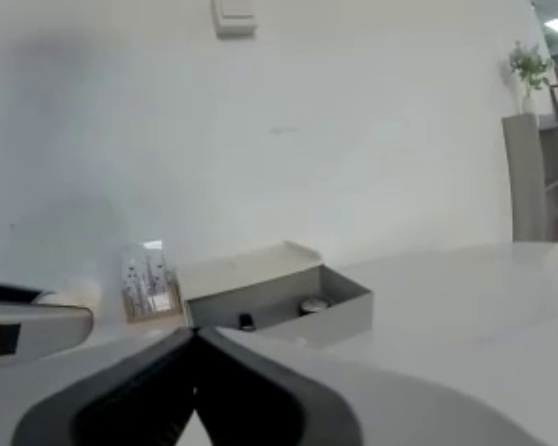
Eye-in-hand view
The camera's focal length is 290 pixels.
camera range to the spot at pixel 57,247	43 cm
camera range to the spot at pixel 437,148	81 cm
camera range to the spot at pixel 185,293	41 cm
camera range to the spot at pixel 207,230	55 cm
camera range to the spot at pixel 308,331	36 cm
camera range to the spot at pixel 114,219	47 cm
